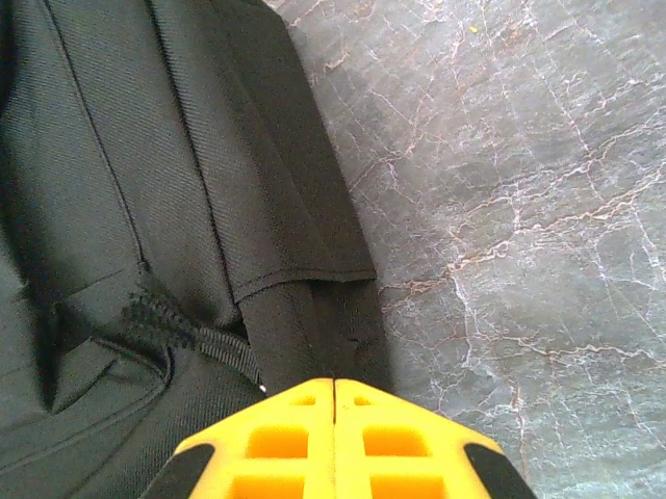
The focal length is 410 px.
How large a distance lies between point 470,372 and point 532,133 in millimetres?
103

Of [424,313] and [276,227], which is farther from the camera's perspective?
[424,313]

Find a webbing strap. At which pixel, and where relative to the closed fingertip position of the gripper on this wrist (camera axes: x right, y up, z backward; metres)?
[199,337], offset (-0.044, 0.007, -0.034)

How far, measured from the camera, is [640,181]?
0.478ft

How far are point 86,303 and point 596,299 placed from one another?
0.636 ft

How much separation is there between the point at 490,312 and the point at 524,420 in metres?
0.044

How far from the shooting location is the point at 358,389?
84mm

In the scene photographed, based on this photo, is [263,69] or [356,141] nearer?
[263,69]

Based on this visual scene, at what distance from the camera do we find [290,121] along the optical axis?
184mm

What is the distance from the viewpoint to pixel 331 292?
0.156m

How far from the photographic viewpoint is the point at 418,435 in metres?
0.070

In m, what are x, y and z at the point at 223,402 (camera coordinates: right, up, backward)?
(-0.036, -0.050, -0.128)

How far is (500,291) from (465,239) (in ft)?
0.086

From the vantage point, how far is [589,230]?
0.153 meters

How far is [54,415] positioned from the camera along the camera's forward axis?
15.0 centimetres

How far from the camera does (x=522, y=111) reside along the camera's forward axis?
0.169 metres

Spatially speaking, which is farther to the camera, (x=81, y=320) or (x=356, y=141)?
(x=356, y=141)

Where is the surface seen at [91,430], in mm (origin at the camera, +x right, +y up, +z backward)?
(-92, -69, -150)
